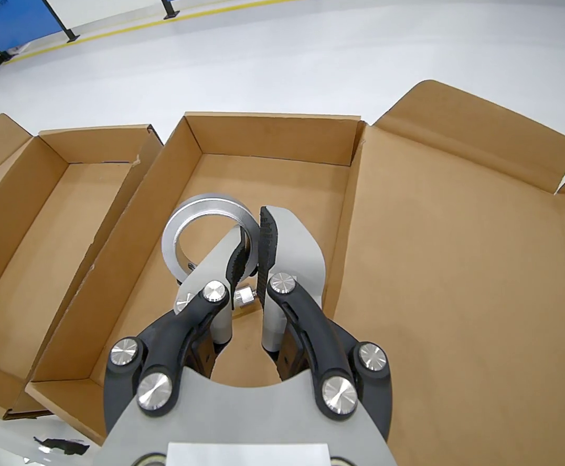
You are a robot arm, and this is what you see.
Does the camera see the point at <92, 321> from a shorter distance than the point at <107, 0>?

yep

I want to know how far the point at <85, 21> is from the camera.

88.5 inches

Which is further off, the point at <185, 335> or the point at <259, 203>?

the point at <259, 203>

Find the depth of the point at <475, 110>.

9.0 inches

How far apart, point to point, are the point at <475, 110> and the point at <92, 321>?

16.1 inches

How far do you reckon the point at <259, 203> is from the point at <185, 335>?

9.2 inches

